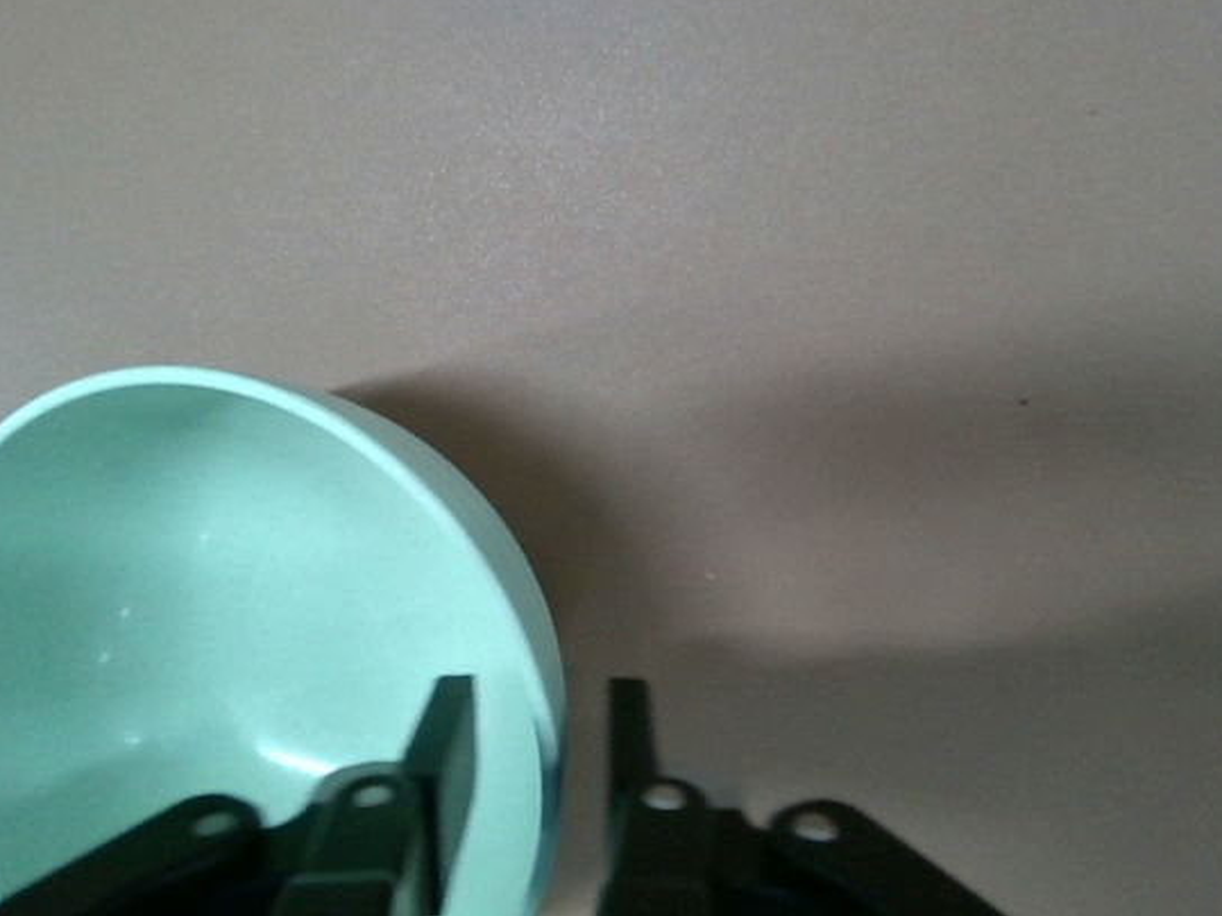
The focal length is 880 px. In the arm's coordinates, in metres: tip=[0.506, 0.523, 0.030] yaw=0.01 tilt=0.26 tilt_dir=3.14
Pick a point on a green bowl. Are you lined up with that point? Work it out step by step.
Green bowl: at (196, 579)
Going straight down, the gripper lands at: (544, 731)
Error right in the image ≈ -0.096 m
Error up in the image ≈ 0.015 m
Image right, in the arm's axes = (cos(yaw), sin(yaw)) = (cos(0.01), sin(0.01)) = (1.000, 0.010)
Image up, in the arm's axes = (-sin(yaw), cos(yaw)) = (-0.010, 1.000)
Move = error right × image right + error up × image up = -0.096 × (1.000, 0.010) + 0.015 × (-0.010, 1.000) = (-0.096, 0.014) m
New position = tip + move = (0.506, 0.523) + (-0.096, 0.014) = (0.410, 0.537) m
Distance to move = √((-0.096)² + 0.014²) = 0.097 m
Lined up (within 0.02 m)? 0.097 ≥ 0.02, so no
